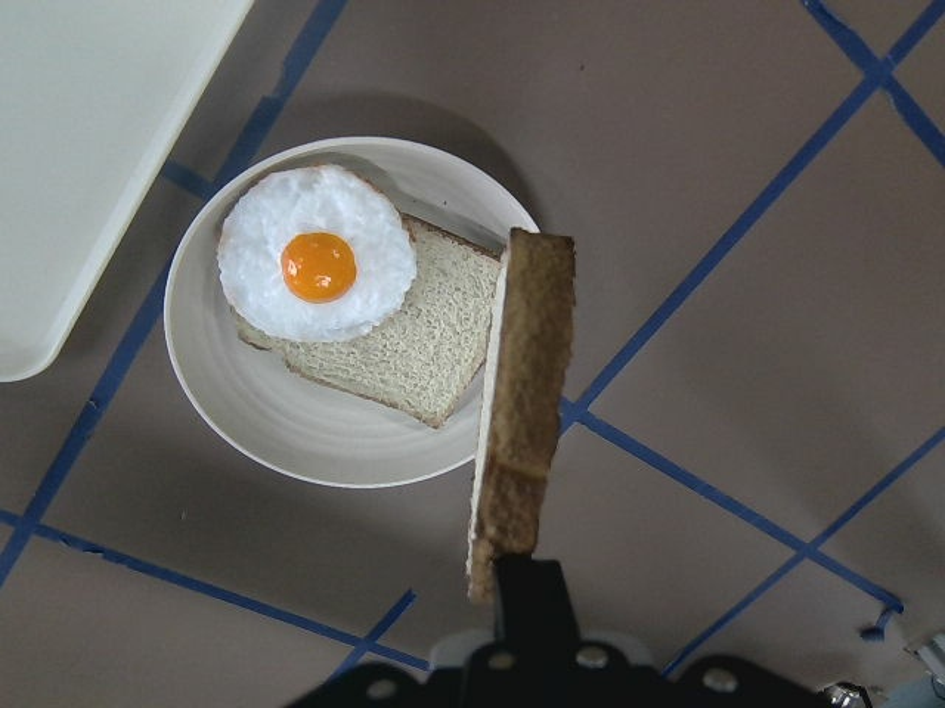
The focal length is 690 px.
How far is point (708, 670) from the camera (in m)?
0.106
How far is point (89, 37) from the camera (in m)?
0.289
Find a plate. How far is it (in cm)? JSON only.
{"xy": [310, 431], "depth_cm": 39.3}
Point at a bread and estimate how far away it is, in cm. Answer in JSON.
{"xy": [533, 328], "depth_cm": 15.5}
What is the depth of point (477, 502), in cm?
15.8
